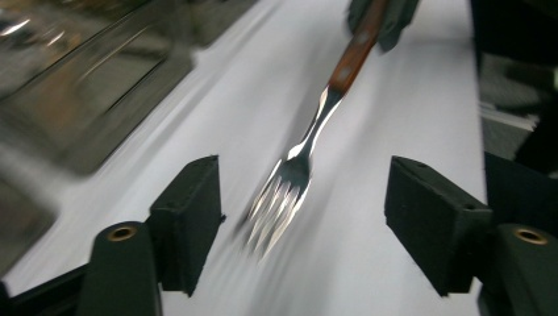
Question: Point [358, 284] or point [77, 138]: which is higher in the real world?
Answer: point [77, 138]

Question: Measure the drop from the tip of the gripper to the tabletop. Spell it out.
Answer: eight centimetres

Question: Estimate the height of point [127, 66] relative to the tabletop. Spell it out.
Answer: five centimetres

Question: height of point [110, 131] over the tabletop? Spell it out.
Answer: two centimetres

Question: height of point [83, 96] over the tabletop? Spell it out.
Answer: five centimetres

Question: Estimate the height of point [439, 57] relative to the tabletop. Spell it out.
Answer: zero centimetres

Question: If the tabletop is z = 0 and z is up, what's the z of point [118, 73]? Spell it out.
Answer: five centimetres

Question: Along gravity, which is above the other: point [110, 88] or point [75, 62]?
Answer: point [75, 62]

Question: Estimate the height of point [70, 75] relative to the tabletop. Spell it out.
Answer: seven centimetres

